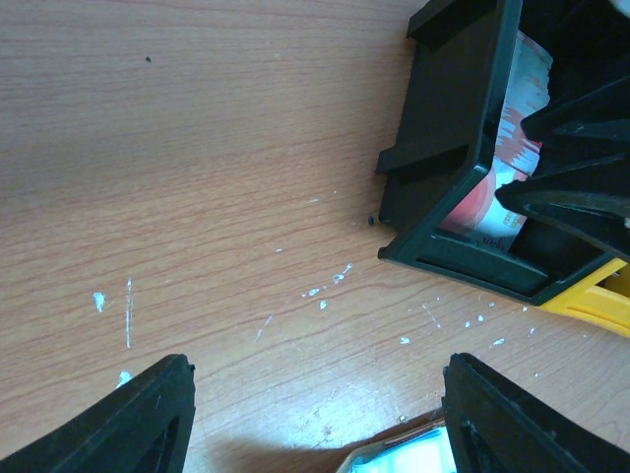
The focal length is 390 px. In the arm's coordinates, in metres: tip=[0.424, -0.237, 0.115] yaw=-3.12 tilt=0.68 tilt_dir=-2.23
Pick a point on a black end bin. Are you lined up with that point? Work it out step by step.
Black end bin: pixel (440, 155)
Going straight down, the gripper lands at: (223, 325)
Gap right in the picture ≈ 0.084 m
Gap up in the picture ≈ 0.078 m
Picture right, in the arm's axes = (cos(yaw), sin(yaw)) = (cos(-3.12), sin(-3.12)) = (-1.000, -0.022)
Picture up, in the arm's axes = (-sin(yaw), cos(yaw)) = (0.022, -1.000)
Move = gap right · picture right + gap up · picture up = 0.084 · (-1.000, -0.022) + 0.078 · (0.022, -1.000) = (-0.082, -0.080) m
Goal = tip + move = (0.424, -0.237) + (-0.082, -0.080) = (0.342, -0.317) m
Length of the move = √((-0.082)² + (-0.080)²) = 0.115 m
Lined up (within 0.02 m)? 0.115 ≥ 0.02, so no
